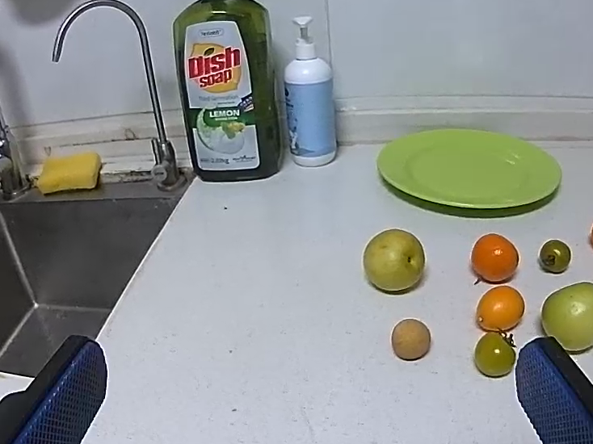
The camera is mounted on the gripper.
**A vertical line starts at the photo's centre and slides sideways. To cross the green plate at (448, 165) before reaching a side edge, which way should it slide, left or right?
1. left
2. right**
2

**If this photo were mirrored left to right, would the green apple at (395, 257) end up on the left half?
1. no
2. yes**
2

